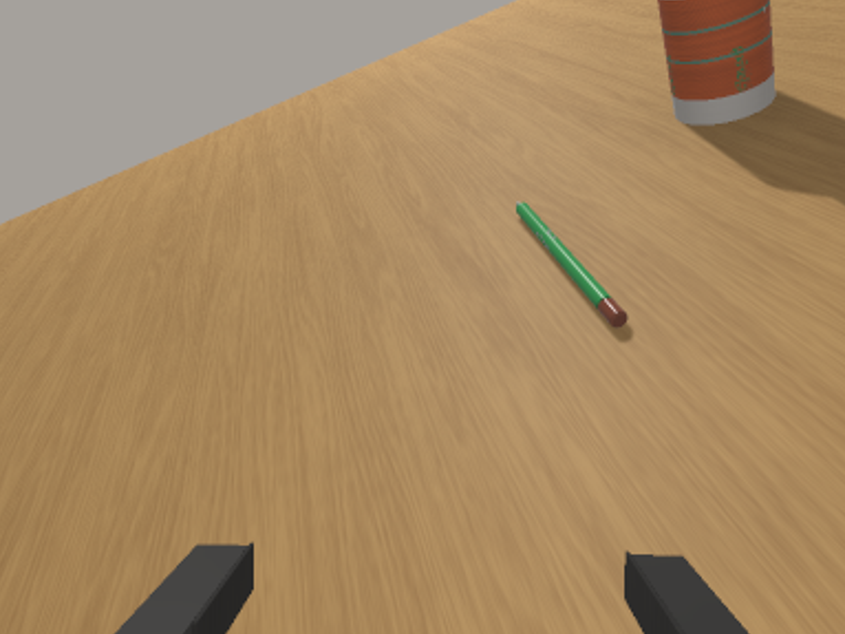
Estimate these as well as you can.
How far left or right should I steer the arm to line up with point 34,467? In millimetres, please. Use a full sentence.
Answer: In the left-right direction, point 34,467 is displaced from the claw by 204 millimetres left.
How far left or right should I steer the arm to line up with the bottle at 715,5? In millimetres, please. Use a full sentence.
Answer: In the left-right direction, the bottle at 715,5 is displaced from the claw by 142 millimetres right.
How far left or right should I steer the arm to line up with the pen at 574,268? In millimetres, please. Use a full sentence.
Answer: In the left-right direction, the pen at 574,268 is displaced from the claw by 59 millimetres right.
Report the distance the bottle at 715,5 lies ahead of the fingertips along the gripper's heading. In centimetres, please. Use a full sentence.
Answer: Along the tool axis, the bottle at 715,5 sits beyond the tool tip by 19.9 centimetres.
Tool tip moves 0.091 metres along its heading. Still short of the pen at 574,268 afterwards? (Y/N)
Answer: Y.
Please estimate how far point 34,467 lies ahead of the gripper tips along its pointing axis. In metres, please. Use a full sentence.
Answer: The fingertips would come level with point 34,467 after a forward move of 0.176 metres.
